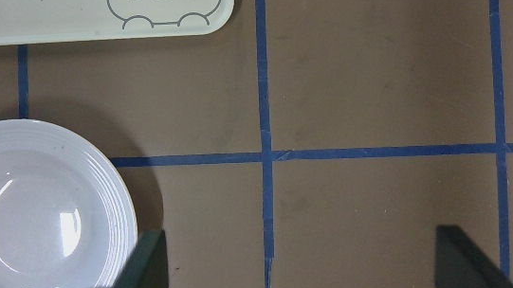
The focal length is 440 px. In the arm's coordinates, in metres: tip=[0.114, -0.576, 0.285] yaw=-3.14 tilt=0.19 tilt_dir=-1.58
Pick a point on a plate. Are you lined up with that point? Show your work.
Plate: at (49, 225)
Where the gripper would land: (278, 158)
Error right in the picture ~ -0.232 m
Error up in the picture ~ -0.062 m
Picture right, in the arm's axes = (cos(yaw), sin(yaw)) = (cos(-3.14), sin(-3.14)) = (-1.000, -0.002)
Picture up, in the arm's axes = (-sin(yaw), cos(yaw)) = (0.002, -1.000)
Move = error right * picture right + error up * picture up = -0.232 * (-1.000, -0.002) + (-0.062) * (0.002, -1.000) = (0.232, 0.062) m
New position = tip + move = (0.114, -0.576) + (0.232, 0.062) = (0.346, -0.514) m
Length of the move = sqrt(0.232**2 + 0.062**2) = 0.240 m
Lined up (within 0.02 m)? 0.240 >= 0.02, so no
